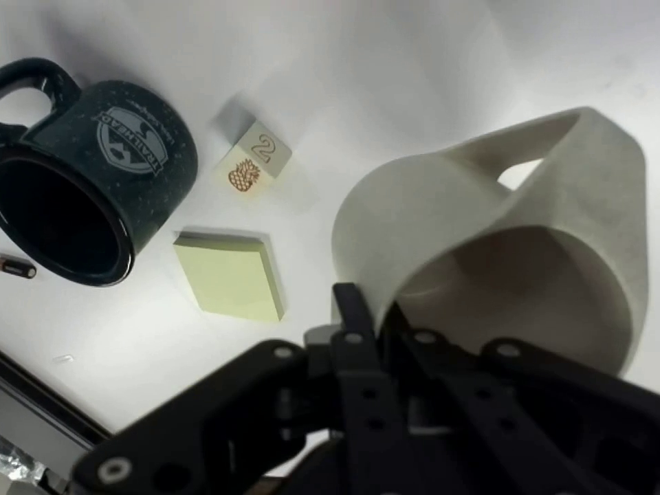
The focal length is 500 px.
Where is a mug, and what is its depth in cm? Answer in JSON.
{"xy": [88, 176], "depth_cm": 26.8}
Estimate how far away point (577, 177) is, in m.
0.140
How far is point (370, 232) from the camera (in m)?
0.167
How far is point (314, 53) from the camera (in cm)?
27.2
